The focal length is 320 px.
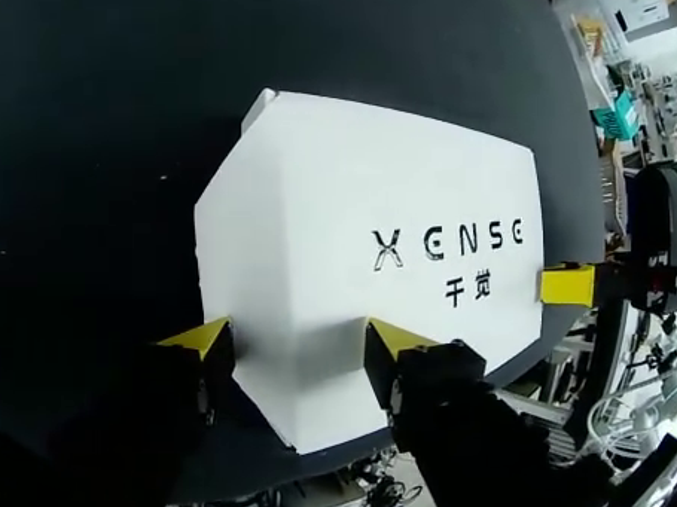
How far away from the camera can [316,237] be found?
0.335ft

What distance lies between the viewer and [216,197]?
113 millimetres

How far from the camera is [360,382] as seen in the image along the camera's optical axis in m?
0.12

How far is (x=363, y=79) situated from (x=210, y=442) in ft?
0.71

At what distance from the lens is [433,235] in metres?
0.13

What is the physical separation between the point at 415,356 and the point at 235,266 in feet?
0.22

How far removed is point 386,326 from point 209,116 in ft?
0.38

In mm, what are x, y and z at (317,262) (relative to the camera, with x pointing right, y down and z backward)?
(-7, 3, -103)

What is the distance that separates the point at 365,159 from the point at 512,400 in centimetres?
155.4

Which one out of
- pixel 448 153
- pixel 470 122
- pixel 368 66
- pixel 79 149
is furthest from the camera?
pixel 470 122

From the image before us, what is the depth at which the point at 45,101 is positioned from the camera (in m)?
0.08

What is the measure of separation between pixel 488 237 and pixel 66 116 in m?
0.21

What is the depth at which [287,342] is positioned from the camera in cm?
10.2

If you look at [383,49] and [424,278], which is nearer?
[424,278]

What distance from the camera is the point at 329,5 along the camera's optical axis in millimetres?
151

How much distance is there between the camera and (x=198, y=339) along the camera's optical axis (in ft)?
0.30

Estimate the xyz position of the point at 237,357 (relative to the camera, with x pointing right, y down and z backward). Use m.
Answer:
(-0.039, 0.042, -0.115)

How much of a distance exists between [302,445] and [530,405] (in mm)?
1487

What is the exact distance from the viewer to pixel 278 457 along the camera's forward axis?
149 millimetres

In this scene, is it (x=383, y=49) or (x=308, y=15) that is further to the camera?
(x=383, y=49)

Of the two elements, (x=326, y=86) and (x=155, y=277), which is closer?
(x=155, y=277)

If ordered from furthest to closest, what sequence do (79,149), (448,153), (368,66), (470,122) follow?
(470,122), (368,66), (448,153), (79,149)

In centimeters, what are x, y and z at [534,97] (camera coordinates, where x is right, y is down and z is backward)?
(24.3, -17.2, -28.8)
